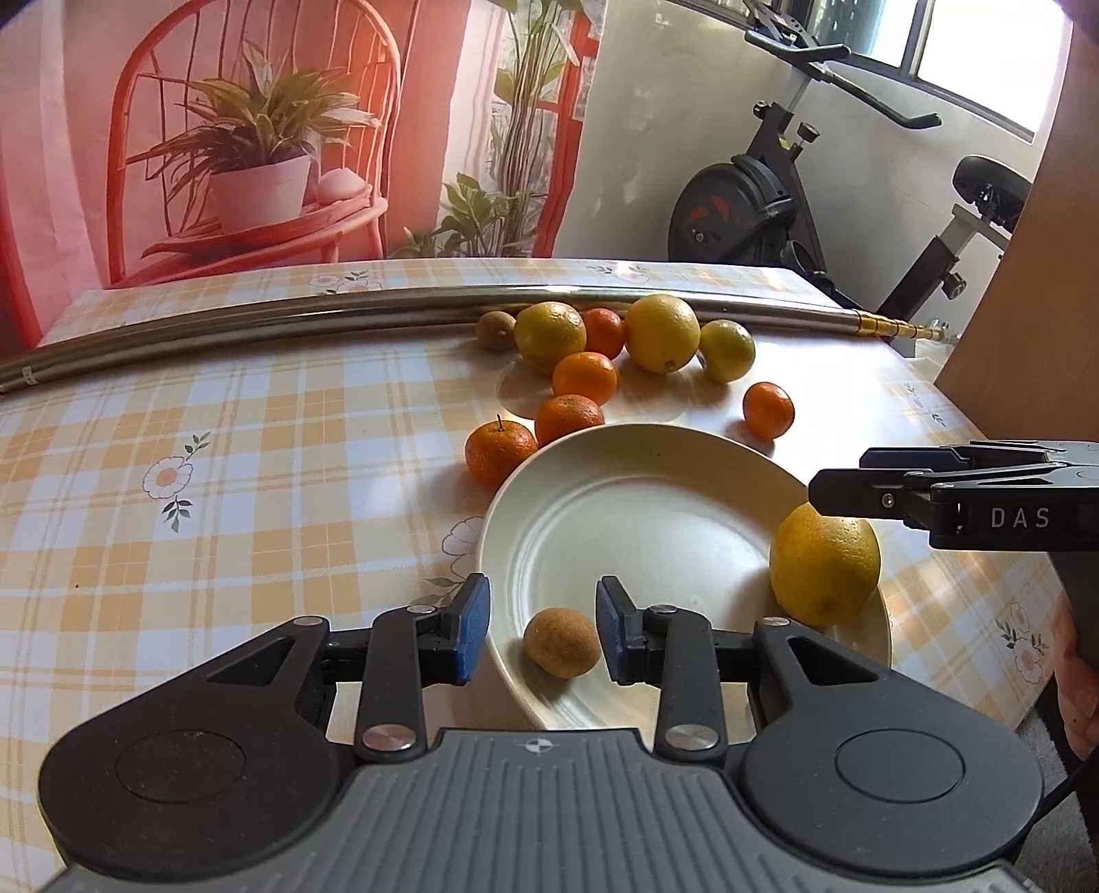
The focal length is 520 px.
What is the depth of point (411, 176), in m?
0.69
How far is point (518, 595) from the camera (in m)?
0.20
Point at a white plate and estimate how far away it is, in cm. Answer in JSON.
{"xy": [670, 510], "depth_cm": 25.8}
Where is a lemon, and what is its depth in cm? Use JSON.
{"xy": [825, 562], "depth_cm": 19.3}
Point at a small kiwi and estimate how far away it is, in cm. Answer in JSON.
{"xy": [558, 640], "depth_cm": 17.1}
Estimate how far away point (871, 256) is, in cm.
108.2
